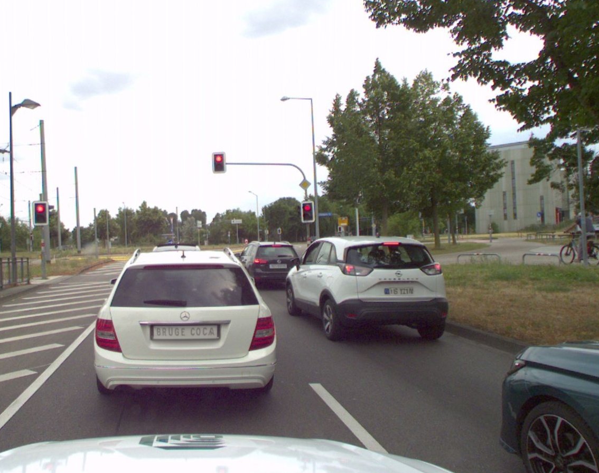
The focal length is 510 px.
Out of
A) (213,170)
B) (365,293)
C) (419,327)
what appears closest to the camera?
(365,293)

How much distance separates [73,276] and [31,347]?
49.6ft

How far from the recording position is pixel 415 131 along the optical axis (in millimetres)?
33585

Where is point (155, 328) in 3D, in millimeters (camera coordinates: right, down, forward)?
(-1253, 780, 4239)

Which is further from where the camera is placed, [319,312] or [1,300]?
[1,300]

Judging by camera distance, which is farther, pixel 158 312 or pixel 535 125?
pixel 535 125

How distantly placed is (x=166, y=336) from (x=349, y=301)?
391 centimetres

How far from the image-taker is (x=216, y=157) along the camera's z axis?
24.0 m

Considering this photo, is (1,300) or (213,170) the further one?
(213,170)

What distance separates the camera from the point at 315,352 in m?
7.12

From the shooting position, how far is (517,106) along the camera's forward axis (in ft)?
31.2

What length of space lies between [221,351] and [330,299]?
4.14m

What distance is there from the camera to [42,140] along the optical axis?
27360mm

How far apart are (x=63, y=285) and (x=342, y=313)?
12564mm

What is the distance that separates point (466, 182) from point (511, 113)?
33776 millimetres

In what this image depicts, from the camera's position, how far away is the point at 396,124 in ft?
110

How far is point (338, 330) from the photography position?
8.01 metres

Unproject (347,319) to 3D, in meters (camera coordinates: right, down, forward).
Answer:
(0.59, 1.18, 7.76)

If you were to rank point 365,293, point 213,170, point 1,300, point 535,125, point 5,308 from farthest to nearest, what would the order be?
1. point 213,170
2. point 1,300
3. point 5,308
4. point 535,125
5. point 365,293

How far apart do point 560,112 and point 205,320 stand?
7.80m

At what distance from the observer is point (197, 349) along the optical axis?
14.0 feet

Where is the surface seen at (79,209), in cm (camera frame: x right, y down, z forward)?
(-2170, -267, 4684)

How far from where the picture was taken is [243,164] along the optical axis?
80.2 feet
